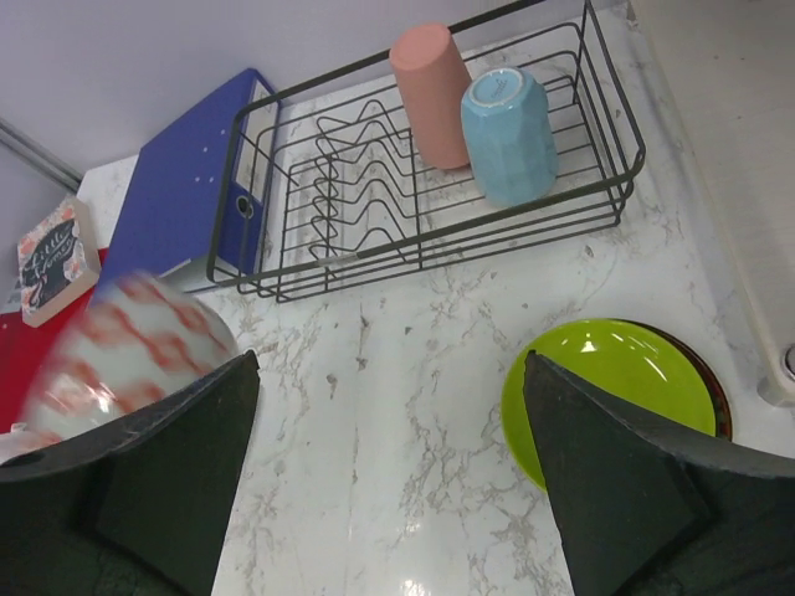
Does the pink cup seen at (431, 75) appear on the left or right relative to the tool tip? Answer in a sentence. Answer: For alignment with the pink cup seen at (431, 75), the direction of travel is right.
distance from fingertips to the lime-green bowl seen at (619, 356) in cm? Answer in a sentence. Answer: The lime-green bowl seen at (619, 356) lies roughly 30.5 cm from the fingertips.
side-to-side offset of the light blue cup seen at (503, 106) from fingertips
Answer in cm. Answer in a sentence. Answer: The lateral shift required before the jaws line up with the light blue cup seen at (503, 106) is 9.4 cm to the right.
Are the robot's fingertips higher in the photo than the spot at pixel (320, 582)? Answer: Yes.
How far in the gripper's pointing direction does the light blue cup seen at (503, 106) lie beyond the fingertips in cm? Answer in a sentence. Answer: For the fingertips to be even with the light blue cup seen at (503, 106), the arm must advance 30.2 cm.
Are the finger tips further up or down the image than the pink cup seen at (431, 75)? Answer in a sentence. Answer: In the image, the finger tips appear further down.
